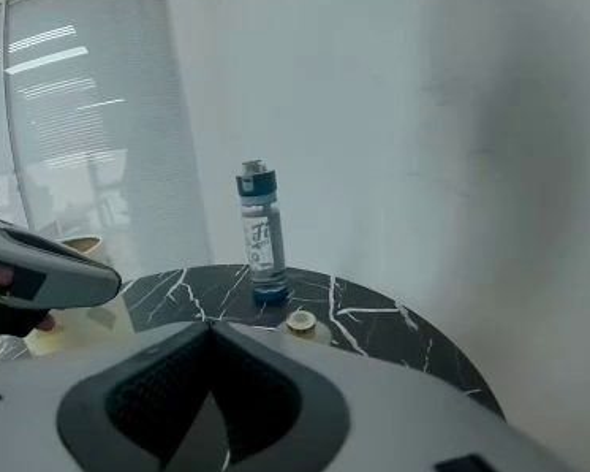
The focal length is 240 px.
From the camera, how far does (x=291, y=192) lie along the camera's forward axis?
87.2 cm

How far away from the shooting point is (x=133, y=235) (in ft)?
3.827

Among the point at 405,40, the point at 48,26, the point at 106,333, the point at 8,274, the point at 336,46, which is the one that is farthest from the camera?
the point at 48,26

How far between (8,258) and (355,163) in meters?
0.619

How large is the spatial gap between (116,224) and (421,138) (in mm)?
1416

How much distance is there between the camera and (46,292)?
0.085 m

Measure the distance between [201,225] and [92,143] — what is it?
0.807m

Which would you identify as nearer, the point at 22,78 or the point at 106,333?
the point at 106,333

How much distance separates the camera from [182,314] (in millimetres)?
417

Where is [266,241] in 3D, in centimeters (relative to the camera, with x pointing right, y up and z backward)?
(-4.8, -1.0, -41.6)

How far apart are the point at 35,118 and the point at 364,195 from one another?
1.650 metres

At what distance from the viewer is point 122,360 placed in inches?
2.31

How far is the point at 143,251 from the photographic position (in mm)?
1217

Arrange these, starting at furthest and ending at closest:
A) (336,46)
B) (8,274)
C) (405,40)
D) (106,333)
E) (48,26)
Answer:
(48,26) → (336,46) → (405,40) → (106,333) → (8,274)

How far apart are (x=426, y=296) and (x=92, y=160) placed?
151.7 centimetres

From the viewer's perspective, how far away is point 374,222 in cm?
58.2

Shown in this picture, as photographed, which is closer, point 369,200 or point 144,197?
point 369,200

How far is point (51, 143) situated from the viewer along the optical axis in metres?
0.796

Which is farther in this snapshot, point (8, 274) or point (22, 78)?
point (22, 78)

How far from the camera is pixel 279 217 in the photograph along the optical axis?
0.425 metres

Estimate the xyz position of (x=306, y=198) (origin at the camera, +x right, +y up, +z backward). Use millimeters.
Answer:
(39, 122, -806)

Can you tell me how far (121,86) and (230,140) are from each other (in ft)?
2.323

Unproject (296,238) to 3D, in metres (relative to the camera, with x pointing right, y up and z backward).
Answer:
(0.007, -0.009, -0.928)
